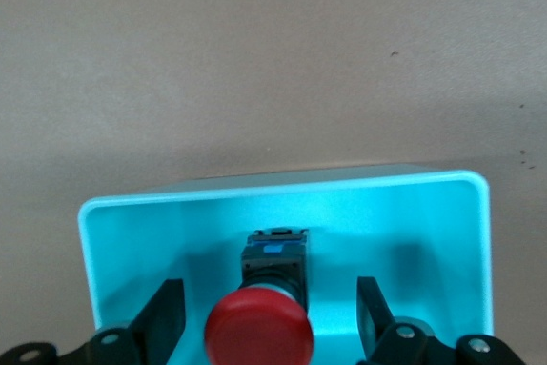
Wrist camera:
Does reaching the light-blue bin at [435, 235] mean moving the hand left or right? Right
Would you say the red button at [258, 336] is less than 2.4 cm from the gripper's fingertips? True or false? False
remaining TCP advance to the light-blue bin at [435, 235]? Approx. 9 mm
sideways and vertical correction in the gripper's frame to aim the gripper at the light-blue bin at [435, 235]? Right 76 mm; up 23 mm
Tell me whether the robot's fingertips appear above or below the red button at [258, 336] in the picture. Above
